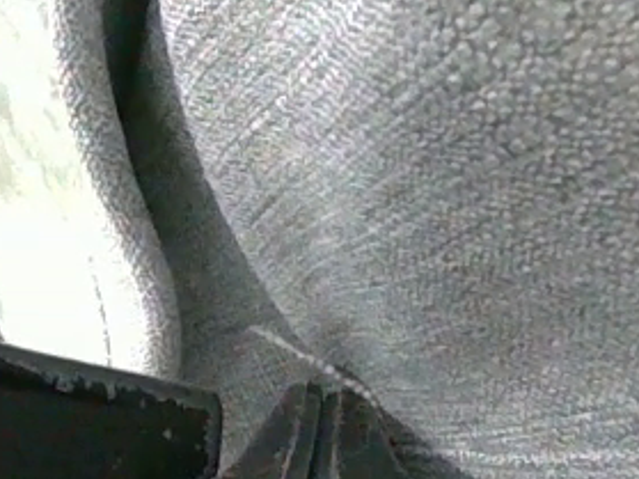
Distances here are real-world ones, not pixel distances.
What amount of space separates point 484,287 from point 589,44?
32mm

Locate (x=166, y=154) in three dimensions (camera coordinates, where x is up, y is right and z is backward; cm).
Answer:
(1.2, -2.3, -15.0)

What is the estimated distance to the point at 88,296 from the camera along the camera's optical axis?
0.263 m

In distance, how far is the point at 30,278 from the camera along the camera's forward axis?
1.008 feet

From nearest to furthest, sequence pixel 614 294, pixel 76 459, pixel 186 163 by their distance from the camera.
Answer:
pixel 614 294
pixel 76 459
pixel 186 163

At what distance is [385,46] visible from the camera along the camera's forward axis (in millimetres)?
91

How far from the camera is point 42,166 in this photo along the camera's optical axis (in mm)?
262

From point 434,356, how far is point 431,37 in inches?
1.68

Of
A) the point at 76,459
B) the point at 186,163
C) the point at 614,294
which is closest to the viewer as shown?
the point at 614,294

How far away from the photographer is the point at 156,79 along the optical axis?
0.142 metres

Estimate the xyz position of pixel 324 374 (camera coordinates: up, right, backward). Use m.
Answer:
(-0.020, 0.001, -0.144)

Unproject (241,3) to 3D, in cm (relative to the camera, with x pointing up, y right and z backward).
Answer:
(2.5, -0.8, -10.8)

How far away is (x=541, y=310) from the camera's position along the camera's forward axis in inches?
3.77

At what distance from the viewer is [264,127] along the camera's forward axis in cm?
11.7

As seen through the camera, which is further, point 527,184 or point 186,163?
point 186,163

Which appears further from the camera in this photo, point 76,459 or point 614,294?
point 76,459

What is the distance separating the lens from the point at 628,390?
0.305 feet

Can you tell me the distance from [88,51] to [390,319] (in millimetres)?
55

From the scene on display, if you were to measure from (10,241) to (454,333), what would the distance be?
0.766 feet

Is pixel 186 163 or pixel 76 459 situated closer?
pixel 76 459

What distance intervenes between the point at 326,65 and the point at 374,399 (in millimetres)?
52

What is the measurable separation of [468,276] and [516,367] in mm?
12

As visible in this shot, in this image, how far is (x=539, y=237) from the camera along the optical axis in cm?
9.0
